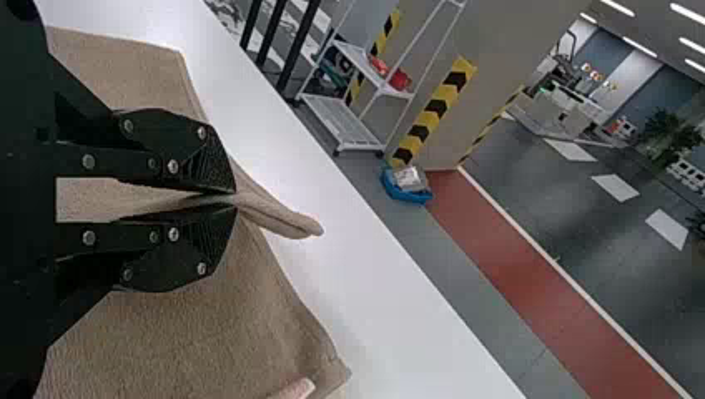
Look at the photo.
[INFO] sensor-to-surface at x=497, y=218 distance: 9 feet
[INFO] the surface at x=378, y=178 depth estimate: 7 feet
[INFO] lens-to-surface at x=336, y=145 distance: 7 feet
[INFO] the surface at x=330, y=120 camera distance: 8 feet
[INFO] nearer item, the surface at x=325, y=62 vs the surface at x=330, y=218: the surface at x=330, y=218
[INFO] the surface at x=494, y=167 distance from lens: 12 feet
